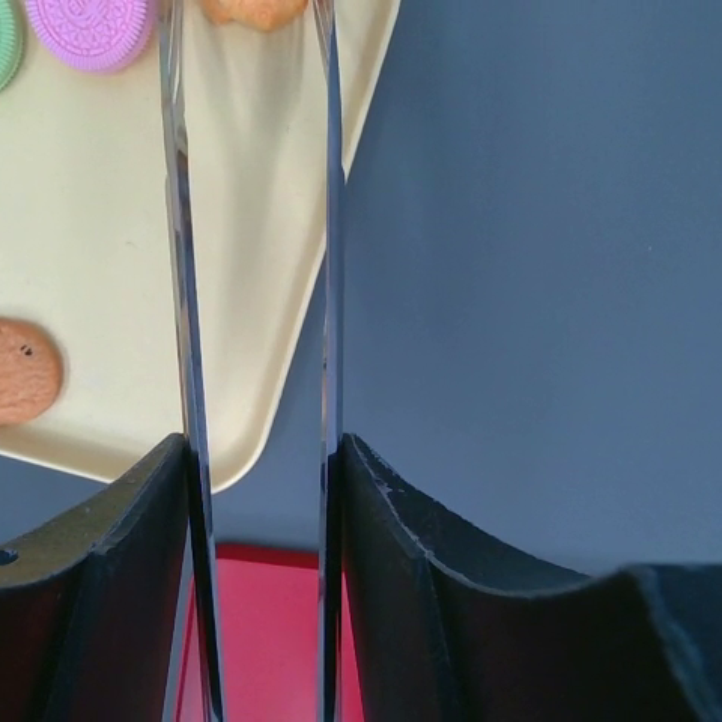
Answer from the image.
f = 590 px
Would the NumPy slice img[:, img.shape[1] // 2:] include the pink cookie at pixel 95,36?
Answer:
no
Rejecting the object shown higher in the frame, which of the brown speckled cookie at pixel 2,361 or the pink cookie at pixel 95,36 would be chosen?
Answer:
the brown speckled cookie
Which side edge of the image, left or right, would the brown speckled cookie at pixel 2,361 reach first if pushed sideways along the shortest route out?
Answer:
left
